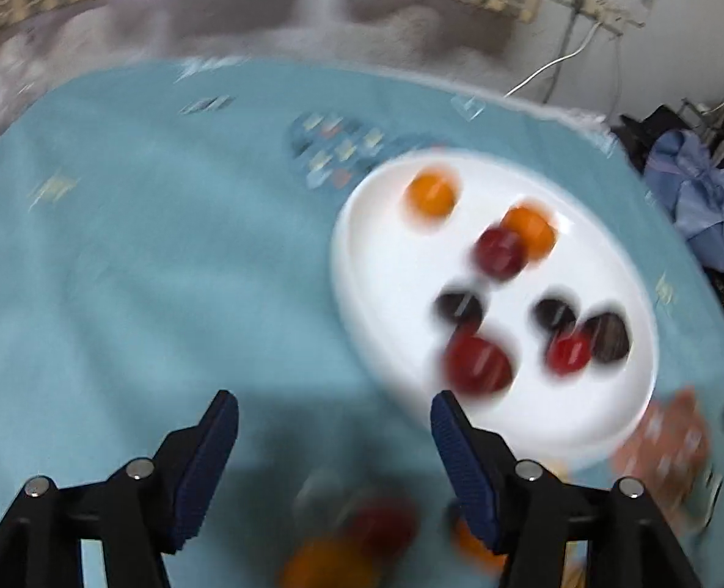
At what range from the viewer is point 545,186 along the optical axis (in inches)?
12.09

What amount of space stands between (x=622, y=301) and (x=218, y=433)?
12.25 inches

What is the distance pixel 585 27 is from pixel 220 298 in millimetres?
1186

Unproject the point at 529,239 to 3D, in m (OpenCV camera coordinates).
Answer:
(0.124, -0.040, 0.257)

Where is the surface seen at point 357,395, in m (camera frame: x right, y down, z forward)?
(-0.002, 0.055, 0.198)

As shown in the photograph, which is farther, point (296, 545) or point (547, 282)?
point (547, 282)

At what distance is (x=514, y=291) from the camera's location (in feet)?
0.855

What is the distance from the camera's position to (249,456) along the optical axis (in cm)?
16.8

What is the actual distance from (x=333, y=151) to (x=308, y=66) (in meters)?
0.204

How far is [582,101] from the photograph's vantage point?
93.9cm

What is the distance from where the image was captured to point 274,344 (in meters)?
0.206

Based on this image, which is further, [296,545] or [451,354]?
[451,354]

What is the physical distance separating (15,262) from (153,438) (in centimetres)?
18.3

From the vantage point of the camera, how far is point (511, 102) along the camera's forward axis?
1.582 ft

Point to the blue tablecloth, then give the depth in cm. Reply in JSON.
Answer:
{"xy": [89, 278], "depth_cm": 20.0}

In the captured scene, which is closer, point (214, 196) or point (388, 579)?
point (388, 579)

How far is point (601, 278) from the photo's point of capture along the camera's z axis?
0.279 meters

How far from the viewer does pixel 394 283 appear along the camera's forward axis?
0.793 ft
